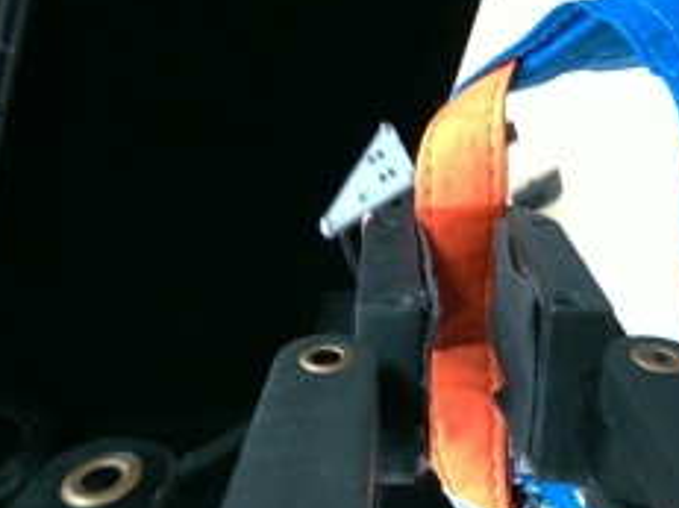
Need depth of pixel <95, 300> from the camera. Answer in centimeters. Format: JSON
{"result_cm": 118.6}
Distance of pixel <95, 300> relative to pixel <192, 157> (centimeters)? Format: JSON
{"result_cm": 30.9}
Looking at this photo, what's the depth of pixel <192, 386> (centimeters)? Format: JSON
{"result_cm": 133.7}
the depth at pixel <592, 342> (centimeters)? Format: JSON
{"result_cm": 7.7}
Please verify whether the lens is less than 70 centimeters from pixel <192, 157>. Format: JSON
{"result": false}
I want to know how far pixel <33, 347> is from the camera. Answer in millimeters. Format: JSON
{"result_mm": 1167}
